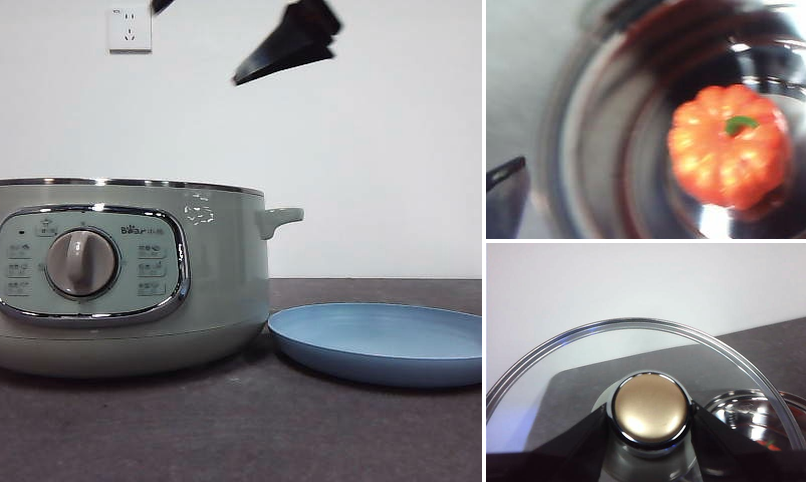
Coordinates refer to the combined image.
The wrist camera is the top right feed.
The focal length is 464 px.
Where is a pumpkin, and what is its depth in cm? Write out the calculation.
Pixel: (728, 142)
Edges: (667, 147), (790, 147)
Span in pixels = 790 − 667 = 123 px
Real span ≈ 7.9 cm
Distance from the camera = focal length × real span / span in pixels = 464 × 7.9 / 123 = 29.8 cm
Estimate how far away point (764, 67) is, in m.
0.369
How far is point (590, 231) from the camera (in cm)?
27.3
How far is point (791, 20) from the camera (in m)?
0.331
